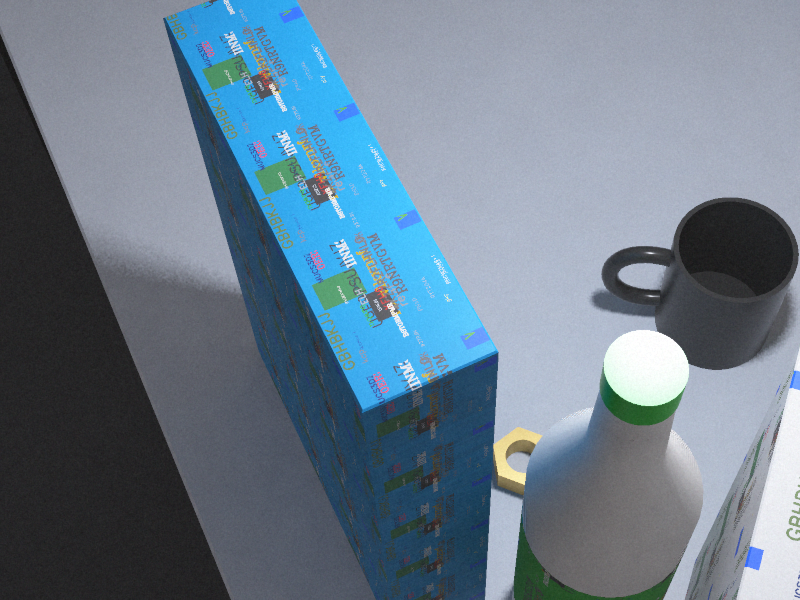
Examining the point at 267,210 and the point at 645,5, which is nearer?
the point at 267,210

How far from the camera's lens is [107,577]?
1.672 m

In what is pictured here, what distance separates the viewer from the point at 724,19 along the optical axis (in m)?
0.939

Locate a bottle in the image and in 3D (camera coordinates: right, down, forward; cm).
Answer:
(612, 485), at (8.4, 7.3, 53.0)

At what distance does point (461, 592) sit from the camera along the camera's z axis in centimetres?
70.7

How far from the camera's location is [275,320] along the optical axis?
635mm

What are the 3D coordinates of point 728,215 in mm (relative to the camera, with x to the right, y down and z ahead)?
(190, -49, 780)

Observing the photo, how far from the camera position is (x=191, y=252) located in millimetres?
863

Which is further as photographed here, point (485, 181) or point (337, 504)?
point (485, 181)

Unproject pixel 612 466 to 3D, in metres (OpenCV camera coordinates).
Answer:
(0.082, 0.065, 0.522)

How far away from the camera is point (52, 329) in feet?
6.058

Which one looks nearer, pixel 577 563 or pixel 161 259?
pixel 577 563

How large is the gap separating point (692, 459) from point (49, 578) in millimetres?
1266

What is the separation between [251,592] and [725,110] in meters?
0.444

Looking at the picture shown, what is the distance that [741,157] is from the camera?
2.895ft

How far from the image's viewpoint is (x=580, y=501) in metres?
0.544

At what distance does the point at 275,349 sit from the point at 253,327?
87 mm

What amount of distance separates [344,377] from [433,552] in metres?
0.184
